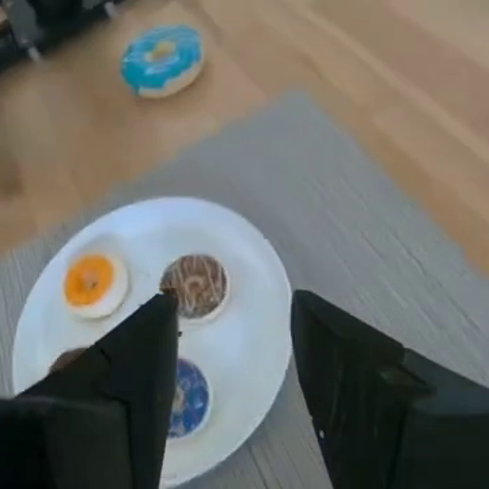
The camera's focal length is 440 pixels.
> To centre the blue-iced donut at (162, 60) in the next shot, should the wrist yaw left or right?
left
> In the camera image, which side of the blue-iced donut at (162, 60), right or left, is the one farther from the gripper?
left
